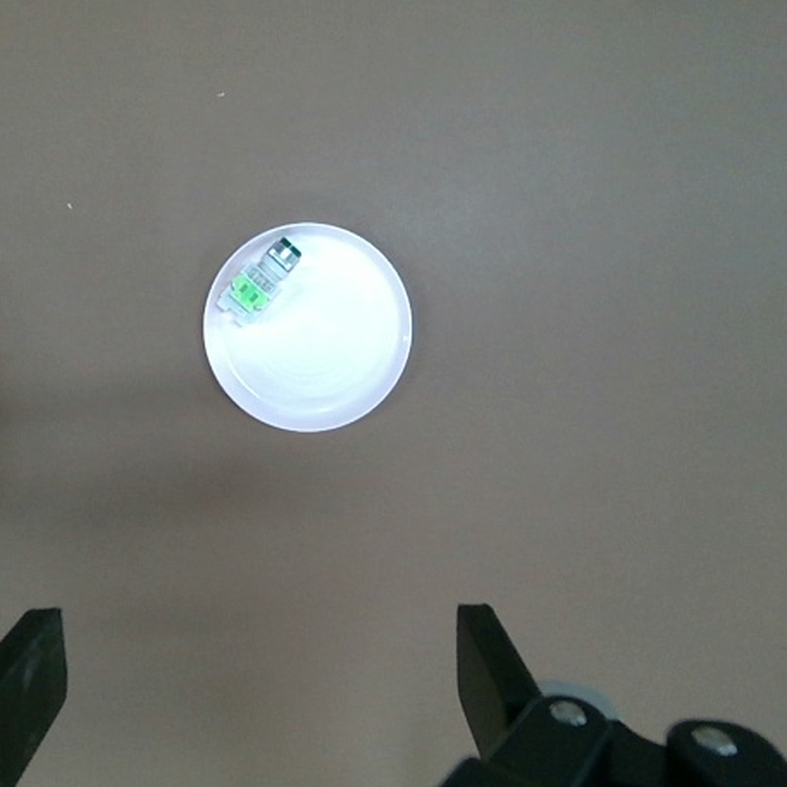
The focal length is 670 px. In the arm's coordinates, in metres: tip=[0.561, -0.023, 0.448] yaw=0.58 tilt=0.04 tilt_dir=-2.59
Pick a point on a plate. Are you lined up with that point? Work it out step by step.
Plate: pixel (319, 364)
Spot straight below the gripper: (308, 385)
Error right in the image: about 0.010 m
Error up in the image: about 0.019 m
Image right, in the arm's axes = (cos(yaw), sin(yaw)) = (cos(0.58), sin(0.58)) = (0.836, 0.548)
Image up, in the arm's axes = (-sin(yaw), cos(yaw)) = (-0.548, 0.836)
Move = error right * image right + error up * image up = 0.010 * (0.836, 0.548) + 0.019 * (-0.548, 0.836) = (-0.002, 0.021) m
Target = tip + move = (0.561, -0.023) + (-0.002, 0.021) = (0.559, -0.002) m
Distance to move = sqrt((-0.002)^2 + 0.021^2) = 0.021 m
Lined up (within 0.02 m)? 0.021 >= 0.02, so no
